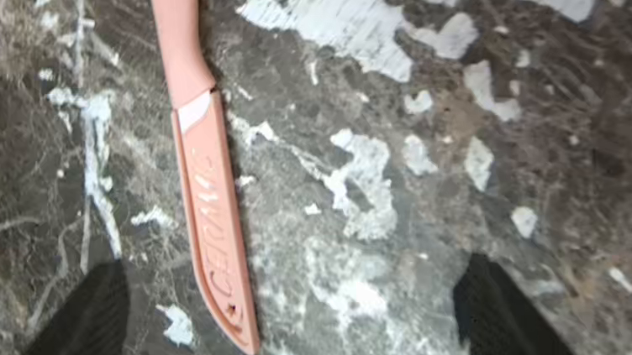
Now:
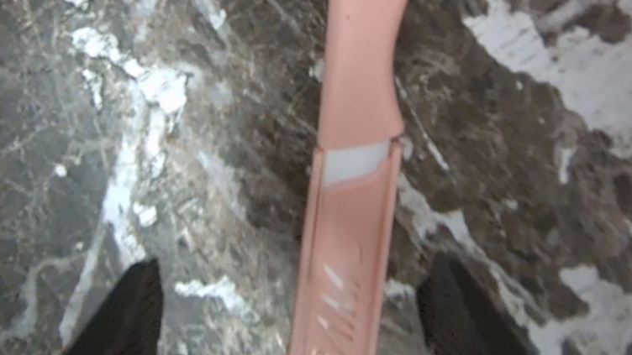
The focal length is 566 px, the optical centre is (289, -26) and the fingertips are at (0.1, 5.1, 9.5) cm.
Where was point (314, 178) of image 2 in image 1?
[176, 128]
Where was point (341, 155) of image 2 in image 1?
[186, 109]
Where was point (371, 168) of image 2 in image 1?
[204, 112]
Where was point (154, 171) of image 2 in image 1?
[105, 156]
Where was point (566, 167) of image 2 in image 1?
[314, 74]
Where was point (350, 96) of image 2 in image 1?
[178, 75]
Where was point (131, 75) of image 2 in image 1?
[81, 107]
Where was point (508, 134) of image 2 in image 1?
[278, 66]
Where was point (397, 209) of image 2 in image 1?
[229, 132]
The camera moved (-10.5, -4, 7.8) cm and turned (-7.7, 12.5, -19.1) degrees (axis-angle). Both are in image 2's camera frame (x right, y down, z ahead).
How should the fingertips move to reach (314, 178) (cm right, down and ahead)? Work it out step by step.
Match in image 1: (176, 128)
Lens distortion: small
With the camera's turn undone = (176, 128) rotated by (7.7, -12.5, 19.1) degrees = (11, -10)
Parallax in x = 11 - 314 = -303 px
Pixels from centre = 11 - 289 = -278 px
Depth = (focal length · move right - pixels from centre · move ahead) / parallax = (566 · (-10.5) - (-278) · 7.8) / (-303) = (-5943 - (-2168.4)) / (-303) = -3774.6 / (-303) = 12.5 cm
Right of the camera ≈ 0.6 cm
Down from the camera ≈ 4.2 cm
From the fingertips = (right, down, depth) - fingertips = (0.6, 4.2, 12.5) - (0.1, 5.1, 9.5) = (0.5, -0.9, 3.0) cm
Between the fingers? no
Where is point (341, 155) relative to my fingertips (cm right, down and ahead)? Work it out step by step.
Match in image 1: (186, 109)
Lens distortion: small
With the camera's turn undone = (186, 109) rotated by (7.7, -12.5, 19.1) degrees = (27, -26)
Parallax in x = 27 - 341 = -314 px
Pixels from centre = 27 - 289 = -262 px
Depth = (focal length · move right - pixels from centre · move ahead) / parallax = (566 · (-10.5) - (-262) · 7.8) / (-314) = (-5943 - (-2043.6)) / (-314) = -3899.4 / (-314) = 12.4 cm
Right of the camera ≈ 1.2 cm
Down from the camera ≈ 3.7 cm
From the fingertips = (right, down, depth) - fingertips = (1.2, 3.7, 12.4) - (0.1, 5.1, 9.5) = (1.1, -1.4, 2.9) cm
Between the fingers? no
